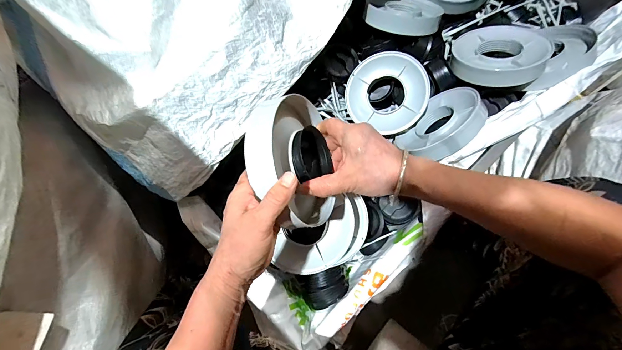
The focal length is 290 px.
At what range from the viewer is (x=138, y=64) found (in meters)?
0.407

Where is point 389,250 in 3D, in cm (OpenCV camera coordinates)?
(13.7, 13.1, 49.9)

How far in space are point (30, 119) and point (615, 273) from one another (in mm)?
673

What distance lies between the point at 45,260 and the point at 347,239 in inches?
16.43

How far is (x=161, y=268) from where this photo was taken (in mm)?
575

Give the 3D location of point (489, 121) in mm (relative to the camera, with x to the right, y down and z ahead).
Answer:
(333, -100, 532)

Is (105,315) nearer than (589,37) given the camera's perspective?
Yes

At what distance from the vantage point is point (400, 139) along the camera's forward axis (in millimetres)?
569

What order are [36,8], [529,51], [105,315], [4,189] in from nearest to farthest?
[4,189] < [36,8] < [105,315] < [529,51]

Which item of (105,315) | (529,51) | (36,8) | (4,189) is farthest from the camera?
(529,51)

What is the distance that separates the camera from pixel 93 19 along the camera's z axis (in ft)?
1.297

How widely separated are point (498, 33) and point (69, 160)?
780 millimetres

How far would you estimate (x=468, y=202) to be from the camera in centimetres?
27.3

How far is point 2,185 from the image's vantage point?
0.913 ft

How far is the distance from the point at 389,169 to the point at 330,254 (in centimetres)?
21.2

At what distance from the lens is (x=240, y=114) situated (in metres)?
0.446

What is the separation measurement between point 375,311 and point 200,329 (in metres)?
0.556

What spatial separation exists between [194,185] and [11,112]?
21.8cm

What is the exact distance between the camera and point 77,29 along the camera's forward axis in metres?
0.373

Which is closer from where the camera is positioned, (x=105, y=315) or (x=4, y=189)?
(x=4, y=189)

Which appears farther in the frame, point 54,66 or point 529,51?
point 529,51

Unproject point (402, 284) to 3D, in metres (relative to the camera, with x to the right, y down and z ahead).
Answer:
(0.225, 0.268, 0.700)

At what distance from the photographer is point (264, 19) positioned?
433mm
